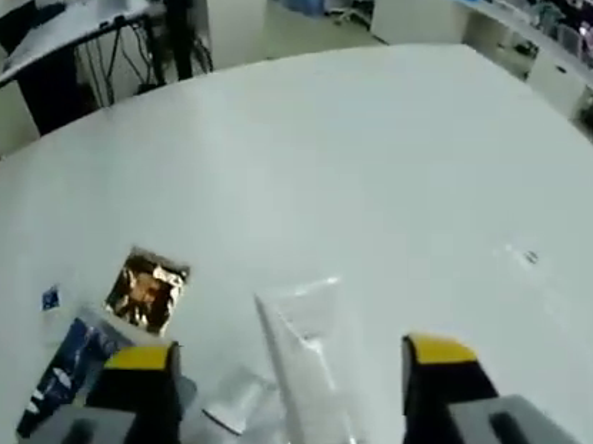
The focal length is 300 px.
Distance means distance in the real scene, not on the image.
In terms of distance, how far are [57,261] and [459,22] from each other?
108.68 inches

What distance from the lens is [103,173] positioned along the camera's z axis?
0.949ft

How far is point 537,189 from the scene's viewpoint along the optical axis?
0.327 meters

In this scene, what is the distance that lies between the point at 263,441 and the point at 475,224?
282 mm

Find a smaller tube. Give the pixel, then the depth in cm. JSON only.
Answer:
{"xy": [236, 403], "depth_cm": 16.0}

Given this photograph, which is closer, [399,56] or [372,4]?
[399,56]

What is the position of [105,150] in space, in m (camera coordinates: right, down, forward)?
(-0.240, -0.087, 0.312)

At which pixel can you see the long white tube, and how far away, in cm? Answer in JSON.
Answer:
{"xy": [315, 417], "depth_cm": 17.4}

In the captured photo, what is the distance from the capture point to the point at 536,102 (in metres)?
0.524

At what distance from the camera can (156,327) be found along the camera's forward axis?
0.662 ft

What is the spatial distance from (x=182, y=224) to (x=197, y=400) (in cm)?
15.3

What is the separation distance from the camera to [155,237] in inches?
9.79

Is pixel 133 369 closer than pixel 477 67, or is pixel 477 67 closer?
pixel 133 369

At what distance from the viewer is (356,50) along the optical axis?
0.521 metres

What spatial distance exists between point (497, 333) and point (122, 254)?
1.126ft

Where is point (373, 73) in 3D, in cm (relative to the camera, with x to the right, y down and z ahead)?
(13.5, -25.7, 46.3)

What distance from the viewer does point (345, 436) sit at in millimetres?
166

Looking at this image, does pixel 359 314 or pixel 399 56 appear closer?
pixel 359 314

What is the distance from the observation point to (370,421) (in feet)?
0.565
